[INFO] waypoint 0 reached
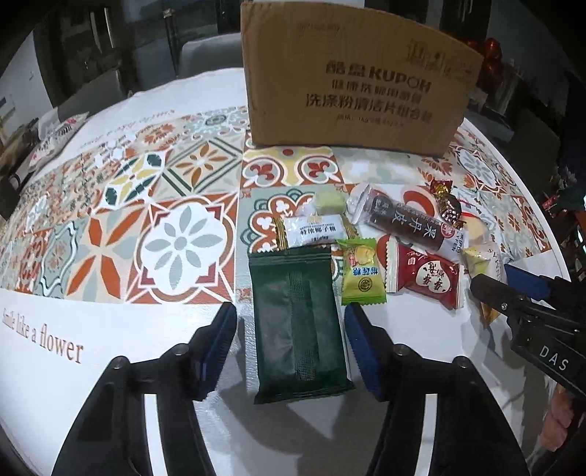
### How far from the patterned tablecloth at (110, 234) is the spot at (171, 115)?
The vector from the spot at (171, 115) to the patterned tablecloth at (110, 234) has a length of 239 millimeters.

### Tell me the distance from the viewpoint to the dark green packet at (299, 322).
The z-distance from the camera to the dark green packet at (299, 322) is 120 millimeters.

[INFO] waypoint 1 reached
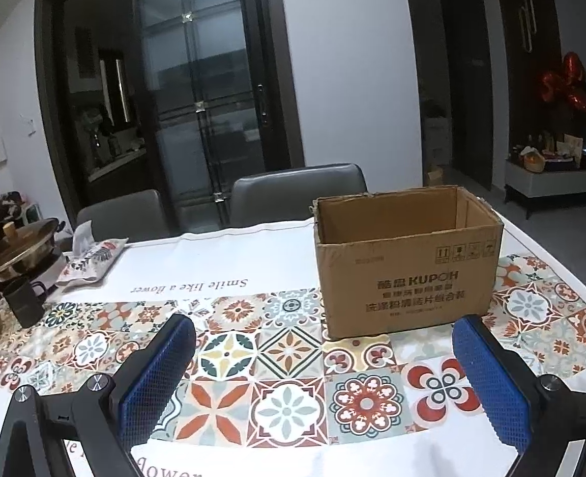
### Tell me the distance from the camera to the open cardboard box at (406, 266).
Measured from the camera, the open cardboard box at (406, 266) is 345 millimeters away.

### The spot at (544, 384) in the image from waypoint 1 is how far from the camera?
Seen from the camera, the spot at (544, 384) in the image from waypoint 1 lies at a depth of 57 millimeters.

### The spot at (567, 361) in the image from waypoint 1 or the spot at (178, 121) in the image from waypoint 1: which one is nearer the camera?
Of the spot at (178, 121) in the image from waypoint 1 and the spot at (567, 361) in the image from waypoint 1, the one nearer the lens is the spot at (567, 361) in the image from waypoint 1.

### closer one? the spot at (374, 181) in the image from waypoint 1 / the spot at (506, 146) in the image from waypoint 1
The nearer to the camera, of the spot at (374, 181) in the image from waypoint 1 and the spot at (506, 146) in the image from waypoint 1, is the spot at (374, 181) in the image from waypoint 1.

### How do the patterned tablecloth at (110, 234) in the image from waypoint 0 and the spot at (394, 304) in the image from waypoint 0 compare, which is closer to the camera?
When the patterned tablecloth at (110, 234) in the image from waypoint 0 and the spot at (394, 304) in the image from waypoint 0 are compared by distance to the camera, the closer is the spot at (394, 304) in the image from waypoint 0.

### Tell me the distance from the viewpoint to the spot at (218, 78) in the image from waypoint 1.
The camera sees the spot at (218, 78) in the image from waypoint 1 at a depth of 1424 millimeters.

